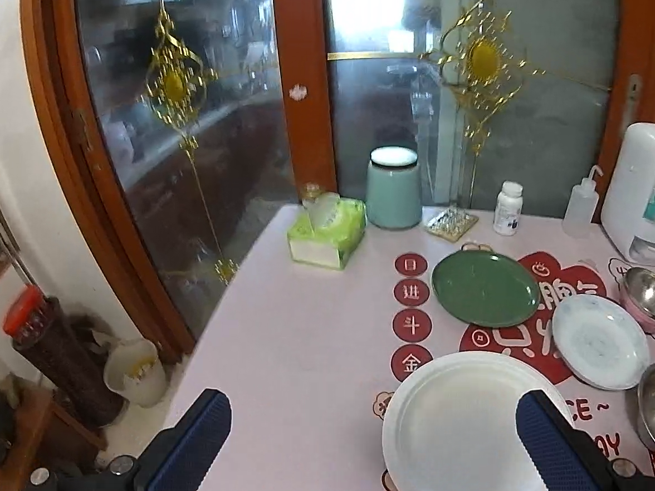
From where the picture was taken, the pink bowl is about 445 millimeters away.
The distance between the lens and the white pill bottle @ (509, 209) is 600 millimeters.
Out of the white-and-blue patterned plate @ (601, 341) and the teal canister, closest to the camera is the white-and-blue patterned plate.
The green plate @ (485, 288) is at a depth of 525 millimeters.
